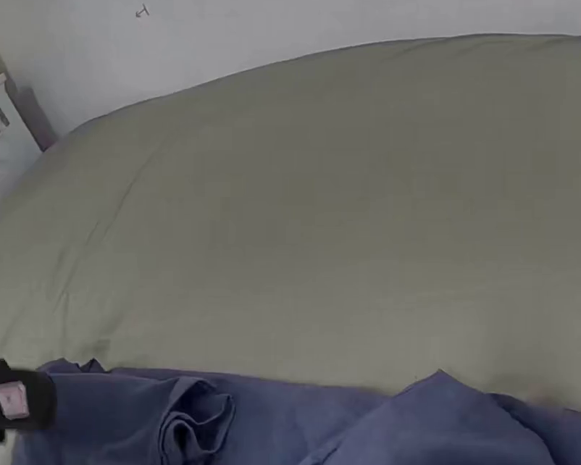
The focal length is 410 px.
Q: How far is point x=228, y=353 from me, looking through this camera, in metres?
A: about 0.299m
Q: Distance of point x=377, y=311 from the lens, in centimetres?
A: about 27.9cm
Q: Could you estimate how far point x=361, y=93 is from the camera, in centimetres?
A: about 64.0cm
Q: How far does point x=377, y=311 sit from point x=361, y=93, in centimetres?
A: about 45.9cm
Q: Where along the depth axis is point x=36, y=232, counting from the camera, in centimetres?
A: about 71.0cm
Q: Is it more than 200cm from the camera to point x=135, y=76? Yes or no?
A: no
